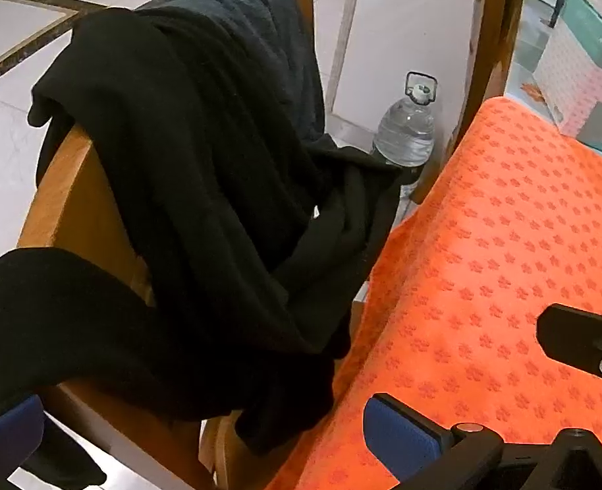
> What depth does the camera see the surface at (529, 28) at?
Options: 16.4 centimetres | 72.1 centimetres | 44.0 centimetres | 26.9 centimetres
72.1 centimetres
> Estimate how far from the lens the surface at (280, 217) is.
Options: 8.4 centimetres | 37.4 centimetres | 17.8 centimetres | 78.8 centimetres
37.4 centimetres
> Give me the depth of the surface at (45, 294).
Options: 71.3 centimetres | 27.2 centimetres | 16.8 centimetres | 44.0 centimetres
16.8 centimetres
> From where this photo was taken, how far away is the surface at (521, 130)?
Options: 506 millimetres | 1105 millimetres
506 millimetres
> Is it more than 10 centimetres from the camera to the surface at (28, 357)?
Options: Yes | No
Yes
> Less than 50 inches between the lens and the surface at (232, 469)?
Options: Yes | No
Yes
